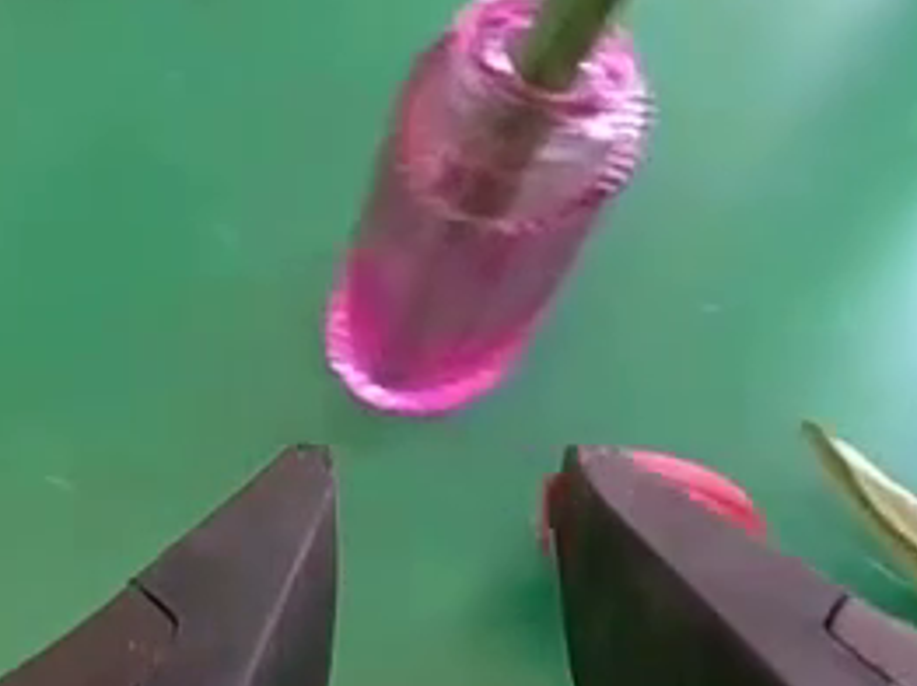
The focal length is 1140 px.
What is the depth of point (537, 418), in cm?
27.0
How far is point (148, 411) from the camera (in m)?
0.251
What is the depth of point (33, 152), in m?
0.288
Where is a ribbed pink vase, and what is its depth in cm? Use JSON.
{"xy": [481, 215], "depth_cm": 21.9}
